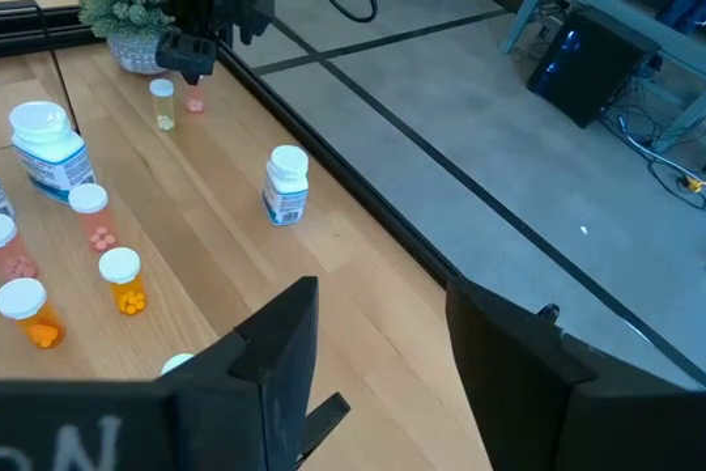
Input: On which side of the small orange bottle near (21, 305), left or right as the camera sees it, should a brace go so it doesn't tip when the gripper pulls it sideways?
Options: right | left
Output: right
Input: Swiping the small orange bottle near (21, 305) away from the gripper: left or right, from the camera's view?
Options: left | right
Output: left
